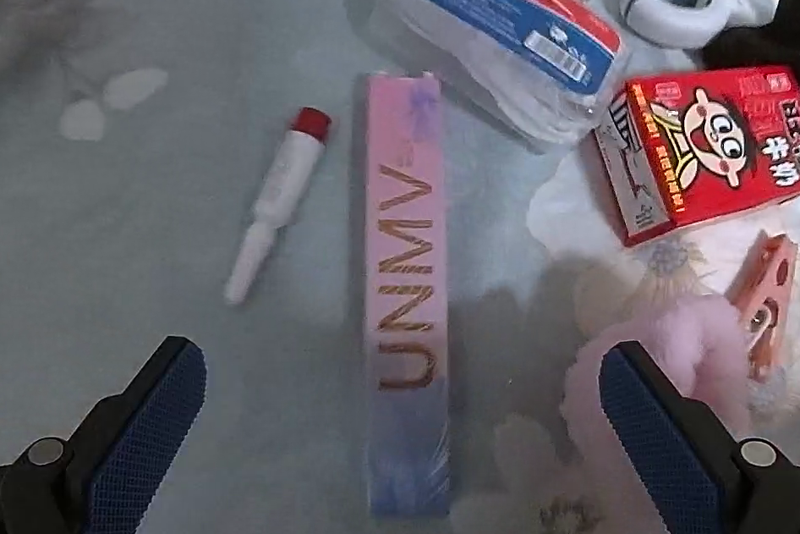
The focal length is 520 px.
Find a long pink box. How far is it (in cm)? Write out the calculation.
Location: (407, 294)
Edges: (360, 297), (446, 295)
Size in pixels = sqrt((446 - 360)^2 + (297 - 295)^2) = 86 px
Physical size ≈ 2.3 cm
Distance from the camera = focal length * physical size / size in pixels = 520 * 2.3 / 86 = 13.9 cm
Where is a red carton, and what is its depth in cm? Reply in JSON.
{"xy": [717, 152], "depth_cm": 14.3}
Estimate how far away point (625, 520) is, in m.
0.124
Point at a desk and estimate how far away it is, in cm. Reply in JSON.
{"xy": [83, 224], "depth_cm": 13.9}
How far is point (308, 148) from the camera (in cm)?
14.8
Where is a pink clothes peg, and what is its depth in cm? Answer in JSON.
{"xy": [766, 301], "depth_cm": 14.1}
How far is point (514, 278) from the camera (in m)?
0.145
